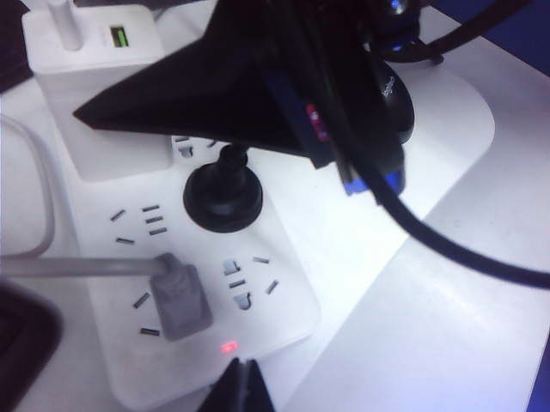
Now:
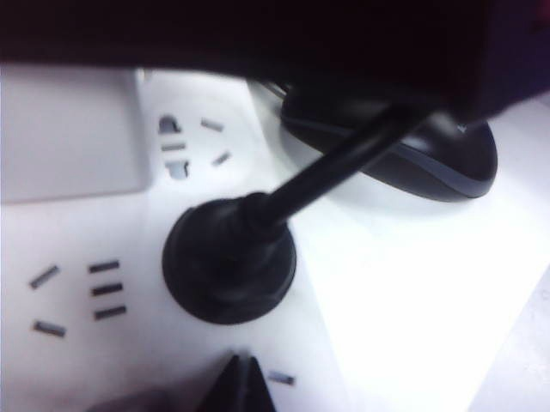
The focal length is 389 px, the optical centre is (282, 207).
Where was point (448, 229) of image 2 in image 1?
hidden
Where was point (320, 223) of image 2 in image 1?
[284, 177]
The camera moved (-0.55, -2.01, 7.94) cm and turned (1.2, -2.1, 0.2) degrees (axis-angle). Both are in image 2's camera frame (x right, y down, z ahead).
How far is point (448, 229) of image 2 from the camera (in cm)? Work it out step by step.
In image 1: hidden, so can't triangulate
Estimated depth: about 16.9 cm
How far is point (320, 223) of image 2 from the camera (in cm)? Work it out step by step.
In image 1: (284, 177)
Lens distortion: small
Corrected for the turn = (284, 177) rotated by (-1.2, 2.1, -0.2) degrees = (298, 185)
Parallax in y = 185 - 223 = -38 px
Pixels from centre = 185 - 207 = -22 px
Depth = (focal length * move down - pixels from centre * move ahead) / parallax = (389 * (-2.01) - (-22) * 7.94) / (-38) = (-781.89 - (-174.68)) / (-38) = -607.21 / (-38) = 16.0 cm
